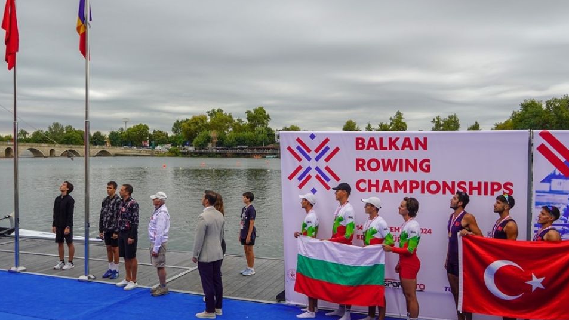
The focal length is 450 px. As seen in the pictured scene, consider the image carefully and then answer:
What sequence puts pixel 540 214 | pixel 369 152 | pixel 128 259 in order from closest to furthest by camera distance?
pixel 540 214, pixel 369 152, pixel 128 259

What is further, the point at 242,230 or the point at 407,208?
the point at 242,230

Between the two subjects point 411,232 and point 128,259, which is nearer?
point 411,232

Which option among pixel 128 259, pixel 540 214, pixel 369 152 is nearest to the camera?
pixel 540 214

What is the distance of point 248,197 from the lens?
32.4ft

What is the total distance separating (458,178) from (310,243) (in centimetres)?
253

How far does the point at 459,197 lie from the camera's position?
6.54 meters

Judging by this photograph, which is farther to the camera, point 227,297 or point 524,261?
point 227,297

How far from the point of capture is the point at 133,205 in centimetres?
906

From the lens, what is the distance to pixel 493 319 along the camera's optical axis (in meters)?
6.85

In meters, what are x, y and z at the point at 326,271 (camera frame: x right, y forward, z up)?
(0.68, 7.25, -1.80)

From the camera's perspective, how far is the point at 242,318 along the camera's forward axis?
7.31 metres

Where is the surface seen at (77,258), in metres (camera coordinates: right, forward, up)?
(-5.51, 11.83, -2.61)

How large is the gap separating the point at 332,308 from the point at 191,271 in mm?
3941

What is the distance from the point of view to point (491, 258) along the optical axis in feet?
20.9

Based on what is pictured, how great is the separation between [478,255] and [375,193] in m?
1.81

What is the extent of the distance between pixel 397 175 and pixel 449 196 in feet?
2.79

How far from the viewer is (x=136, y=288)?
29.5 ft

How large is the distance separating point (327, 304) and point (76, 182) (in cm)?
5277

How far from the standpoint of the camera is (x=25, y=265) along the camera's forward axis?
11.0 meters

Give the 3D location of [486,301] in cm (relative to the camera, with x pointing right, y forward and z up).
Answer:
(287, 643, -201)

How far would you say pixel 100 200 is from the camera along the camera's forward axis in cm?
3659

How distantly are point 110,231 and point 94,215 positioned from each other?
22.3 meters
